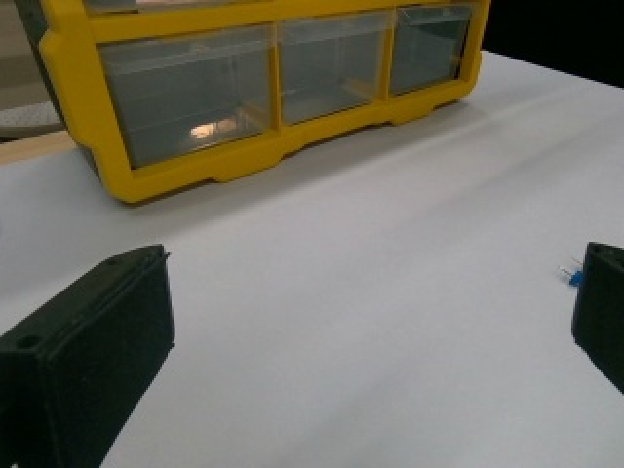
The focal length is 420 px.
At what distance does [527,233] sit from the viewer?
27.9 cm

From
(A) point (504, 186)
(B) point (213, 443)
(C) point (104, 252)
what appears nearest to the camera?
(B) point (213, 443)

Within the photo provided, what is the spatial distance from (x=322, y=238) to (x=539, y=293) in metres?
0.13

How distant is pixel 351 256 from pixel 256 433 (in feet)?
0.40

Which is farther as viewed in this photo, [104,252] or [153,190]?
[153,190]

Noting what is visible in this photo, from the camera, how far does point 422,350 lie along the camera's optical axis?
0.20 m

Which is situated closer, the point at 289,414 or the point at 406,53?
the point at 289,414

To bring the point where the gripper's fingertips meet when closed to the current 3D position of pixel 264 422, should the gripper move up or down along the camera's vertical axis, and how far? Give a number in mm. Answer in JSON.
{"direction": "down", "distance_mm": 71}

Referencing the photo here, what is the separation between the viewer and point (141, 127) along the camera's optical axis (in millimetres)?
281

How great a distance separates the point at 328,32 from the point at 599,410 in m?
0.29

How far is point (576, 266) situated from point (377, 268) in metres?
0.12

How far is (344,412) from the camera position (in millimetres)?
178

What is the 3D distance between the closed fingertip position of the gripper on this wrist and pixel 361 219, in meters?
0.18

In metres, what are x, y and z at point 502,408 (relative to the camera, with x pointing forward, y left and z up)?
(0.179, -0.082, -0.075)

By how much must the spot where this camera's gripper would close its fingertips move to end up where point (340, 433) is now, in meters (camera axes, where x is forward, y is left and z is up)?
(0.059, 0.003, -0.075)

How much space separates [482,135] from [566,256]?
179 millimetres

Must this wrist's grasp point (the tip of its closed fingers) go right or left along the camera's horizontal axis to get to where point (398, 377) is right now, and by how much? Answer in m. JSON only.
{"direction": "right", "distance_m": 0.025}

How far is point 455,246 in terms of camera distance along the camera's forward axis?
0.874 ft

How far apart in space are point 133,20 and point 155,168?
92 mm

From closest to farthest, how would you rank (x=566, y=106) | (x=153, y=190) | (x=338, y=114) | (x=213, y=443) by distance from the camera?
1. (x=213, y=443)
2. (x=153, y=190)
3. (x=338, y=114)
4. (x=566, y=106)

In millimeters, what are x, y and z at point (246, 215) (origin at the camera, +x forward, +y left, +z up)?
(292, 45, 13)

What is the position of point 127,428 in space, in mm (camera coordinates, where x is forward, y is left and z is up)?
(173, 75, -79)

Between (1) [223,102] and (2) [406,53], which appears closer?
(1) [223,102]

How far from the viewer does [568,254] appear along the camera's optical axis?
10.28 inches

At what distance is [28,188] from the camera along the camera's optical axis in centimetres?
31.9

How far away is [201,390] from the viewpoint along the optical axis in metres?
0.19

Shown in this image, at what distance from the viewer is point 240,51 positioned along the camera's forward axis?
283mm
